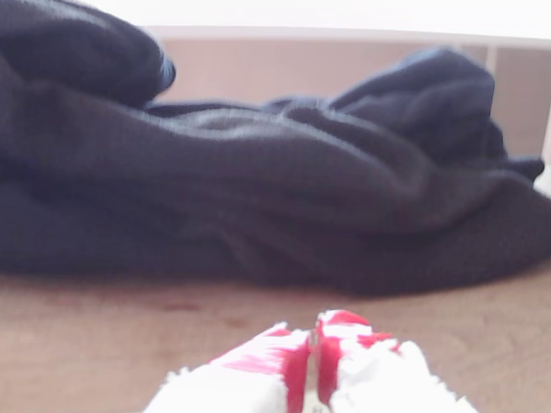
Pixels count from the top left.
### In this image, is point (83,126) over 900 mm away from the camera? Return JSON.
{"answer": false}

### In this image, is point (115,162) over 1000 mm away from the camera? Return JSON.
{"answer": false}

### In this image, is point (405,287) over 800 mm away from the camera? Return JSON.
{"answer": false}

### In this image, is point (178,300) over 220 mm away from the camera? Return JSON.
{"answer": true}

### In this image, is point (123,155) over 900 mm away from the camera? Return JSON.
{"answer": false}

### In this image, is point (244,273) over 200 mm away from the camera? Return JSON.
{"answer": true}

